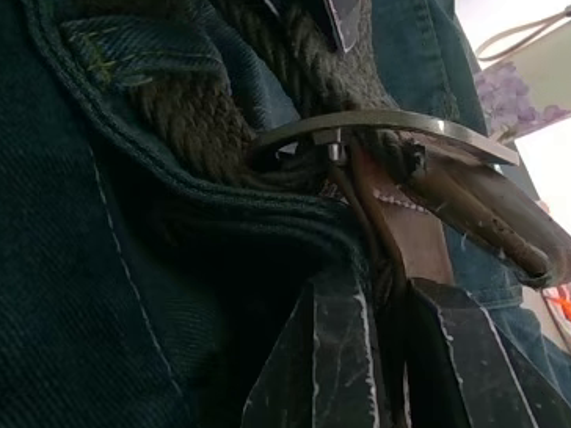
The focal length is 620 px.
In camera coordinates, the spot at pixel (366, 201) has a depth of 0.098 m.
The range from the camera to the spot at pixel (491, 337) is 0.075 m.
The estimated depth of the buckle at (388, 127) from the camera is 0.098 m.
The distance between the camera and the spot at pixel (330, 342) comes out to 0.072 m.
